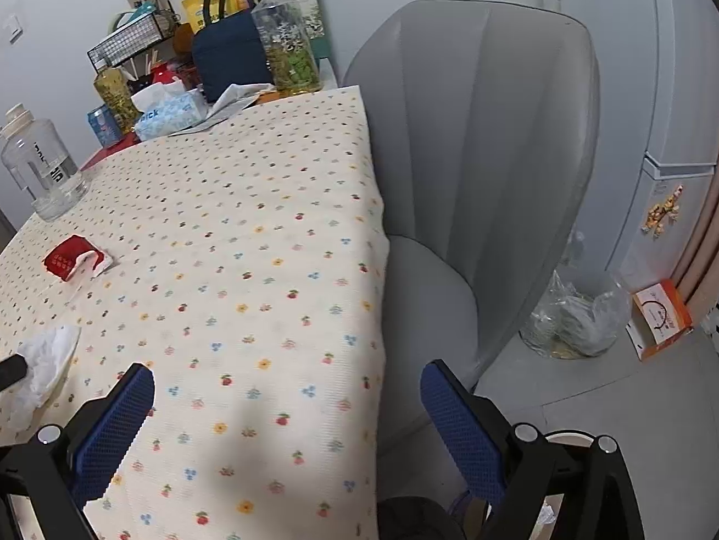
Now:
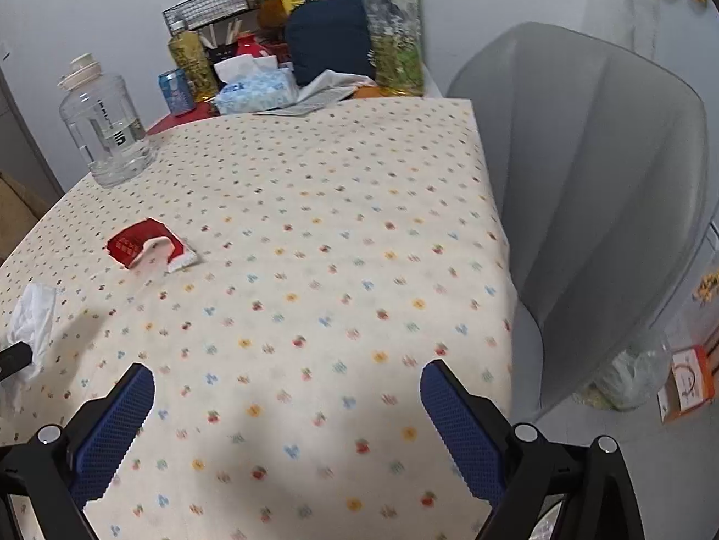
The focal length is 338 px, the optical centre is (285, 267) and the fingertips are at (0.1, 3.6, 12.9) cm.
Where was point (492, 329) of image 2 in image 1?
[345, 271]
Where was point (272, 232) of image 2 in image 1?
[170, 231]
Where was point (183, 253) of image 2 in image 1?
[103, 259]
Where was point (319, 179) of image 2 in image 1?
[212, 181]
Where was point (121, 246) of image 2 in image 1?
[56, 262]
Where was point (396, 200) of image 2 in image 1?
[272, 185]
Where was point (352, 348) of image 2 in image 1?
[222, 308]
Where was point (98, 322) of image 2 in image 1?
[43, 328]
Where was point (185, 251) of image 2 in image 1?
[104, 257]
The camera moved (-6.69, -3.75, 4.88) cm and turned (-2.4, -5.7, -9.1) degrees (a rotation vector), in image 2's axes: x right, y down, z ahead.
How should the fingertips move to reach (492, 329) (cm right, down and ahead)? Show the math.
Same point in image 1: (345, 271)
Lens distortion: too large to triangulate
Depth by eye ≈ 18.3 cm
Right of the camera ≈ 13.2 cm
Down from the camera ≈ 3.9 cm
From the fingertips = (right, down, depth) - fingertips = (13.2, 3.9, 18.3) - (0.1, 3.6, 12.9) = (13.1, 0.3, 5.4) cm
Between the fingers? no
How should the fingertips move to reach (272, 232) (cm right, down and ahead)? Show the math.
Same point in image 1: (170, 231)
Lens distortion: too large to triangulate
Depth by eye ≈ 29.9 cm
Right of the camera = (x - centre x) * depth / focal length = (272 - 285) * 29.9 / 338 = -1.1 cm
Down from the camera = (y - centre y) * depth / focal length = (232 - 267) * 29.9 / 338 = -3.1 cm
From the fingertips = (right, down, depth) - fingertips = (-1.1, -3.1, 29.9) - (0.1, 3.6, 12.9) = (-1.2, -6.7, 17.0) cm
Between the fingers? no
